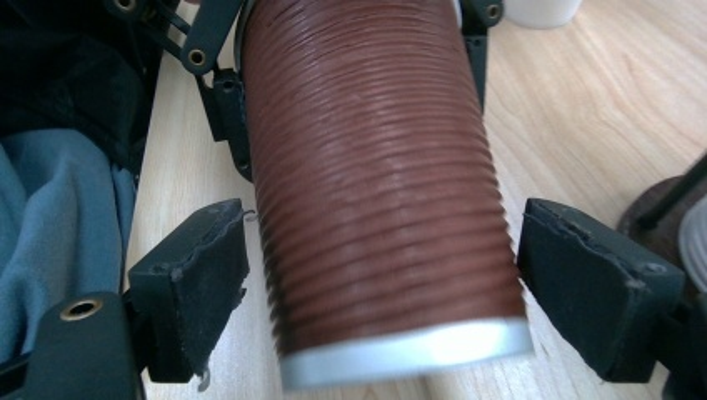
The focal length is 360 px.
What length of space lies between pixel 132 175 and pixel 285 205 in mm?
223

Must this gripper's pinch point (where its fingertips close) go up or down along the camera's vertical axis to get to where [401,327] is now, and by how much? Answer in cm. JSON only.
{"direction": "down", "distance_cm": 1.8}

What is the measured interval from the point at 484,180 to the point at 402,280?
0.03 m

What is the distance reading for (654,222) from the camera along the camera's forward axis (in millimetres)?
168

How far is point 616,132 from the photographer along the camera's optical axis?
221 mm

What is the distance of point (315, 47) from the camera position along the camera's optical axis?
3.46 inches

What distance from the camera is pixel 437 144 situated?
80 mm

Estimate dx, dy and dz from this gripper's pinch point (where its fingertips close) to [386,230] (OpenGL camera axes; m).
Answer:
(-0.002, 0.000, 0.039)

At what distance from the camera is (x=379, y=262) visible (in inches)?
2.84

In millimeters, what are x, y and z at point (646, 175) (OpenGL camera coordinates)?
(165, 13, -202)

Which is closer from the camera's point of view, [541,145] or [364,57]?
[364,57]

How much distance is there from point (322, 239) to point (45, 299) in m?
0.15

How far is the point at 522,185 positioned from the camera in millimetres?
208

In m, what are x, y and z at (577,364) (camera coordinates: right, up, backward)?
(0.098, -0.072, -0.157)

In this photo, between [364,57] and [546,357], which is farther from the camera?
[546,357]

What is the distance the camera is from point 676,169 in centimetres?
20.2

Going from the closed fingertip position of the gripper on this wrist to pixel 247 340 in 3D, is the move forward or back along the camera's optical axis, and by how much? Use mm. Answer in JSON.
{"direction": "forward", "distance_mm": 68}

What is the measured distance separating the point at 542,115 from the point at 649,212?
0.302ft

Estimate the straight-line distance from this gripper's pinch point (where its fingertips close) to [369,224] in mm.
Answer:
39

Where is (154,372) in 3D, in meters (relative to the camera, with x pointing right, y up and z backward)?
(-0.037, -0.033, -0.068)

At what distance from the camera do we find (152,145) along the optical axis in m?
0.27

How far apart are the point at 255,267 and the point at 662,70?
0.29m

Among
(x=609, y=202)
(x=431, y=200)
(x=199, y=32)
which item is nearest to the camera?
(x=431, y=200)

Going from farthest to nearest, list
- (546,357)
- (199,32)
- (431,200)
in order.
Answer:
(546,357) → (199,32) → (431,200)

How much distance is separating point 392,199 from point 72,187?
0.716ft

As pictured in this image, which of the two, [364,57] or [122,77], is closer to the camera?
[364,57]

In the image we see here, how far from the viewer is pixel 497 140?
22.9cm
